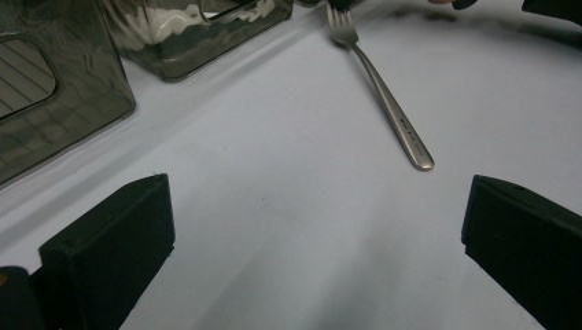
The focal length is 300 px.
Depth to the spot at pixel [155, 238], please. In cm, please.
7.5 cm
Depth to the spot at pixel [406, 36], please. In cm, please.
28.2 cm
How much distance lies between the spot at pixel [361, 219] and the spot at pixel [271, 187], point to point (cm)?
4.9 cm
